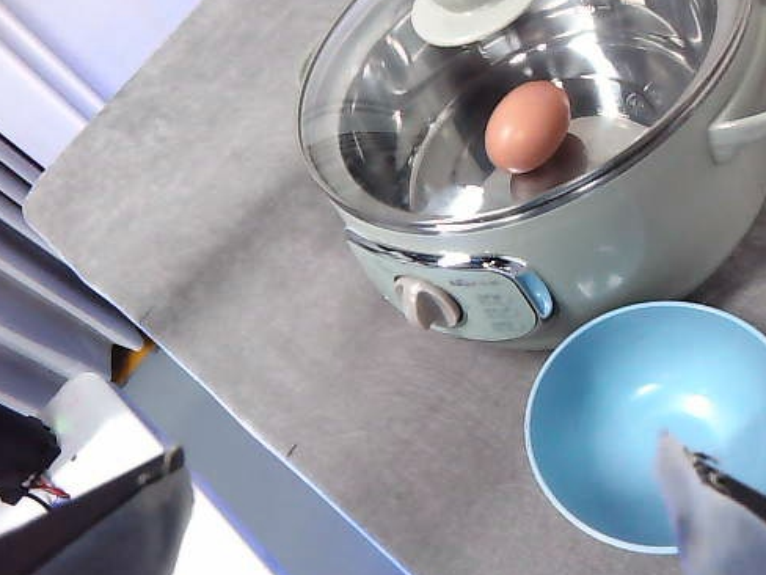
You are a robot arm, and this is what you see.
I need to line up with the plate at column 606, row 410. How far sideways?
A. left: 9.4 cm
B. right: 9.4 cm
B.
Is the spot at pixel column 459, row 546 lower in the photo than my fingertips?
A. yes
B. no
A.
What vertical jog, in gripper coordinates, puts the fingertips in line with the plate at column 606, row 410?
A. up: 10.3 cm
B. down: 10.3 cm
B.
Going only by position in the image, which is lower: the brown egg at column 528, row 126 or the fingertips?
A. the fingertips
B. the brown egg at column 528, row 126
A.
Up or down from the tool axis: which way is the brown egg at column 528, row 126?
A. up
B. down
A.
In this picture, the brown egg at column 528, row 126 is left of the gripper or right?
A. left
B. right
B.
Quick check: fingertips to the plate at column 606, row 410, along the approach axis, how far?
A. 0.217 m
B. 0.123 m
A.
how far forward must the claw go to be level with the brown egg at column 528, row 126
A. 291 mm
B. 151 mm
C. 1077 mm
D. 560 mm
A.
